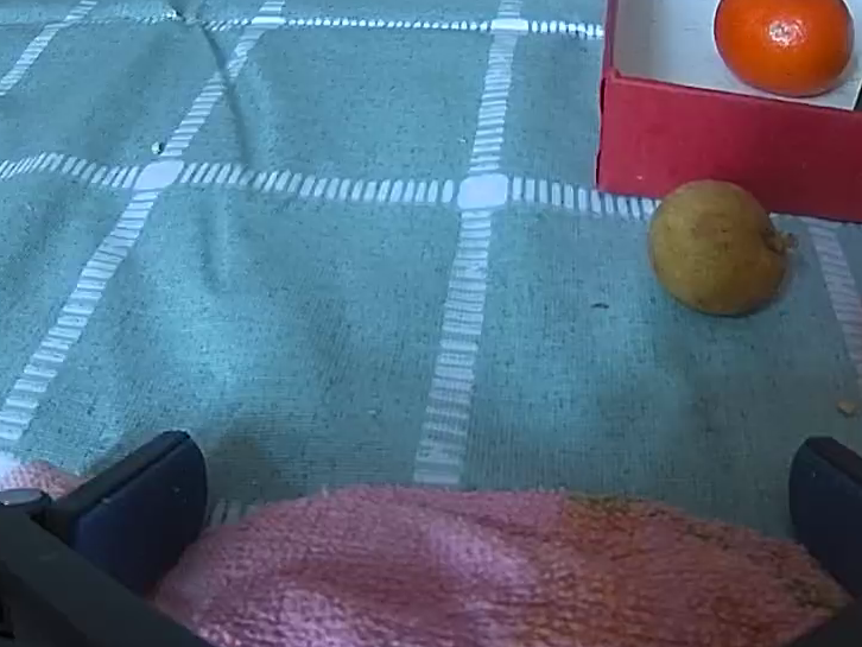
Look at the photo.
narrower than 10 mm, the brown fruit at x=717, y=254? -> Nope
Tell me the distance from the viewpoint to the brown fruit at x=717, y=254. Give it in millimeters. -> About 180 mm.
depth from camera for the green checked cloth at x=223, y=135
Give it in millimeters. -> The camera is 249 mm from the green checked cloth at x=223, y=135.
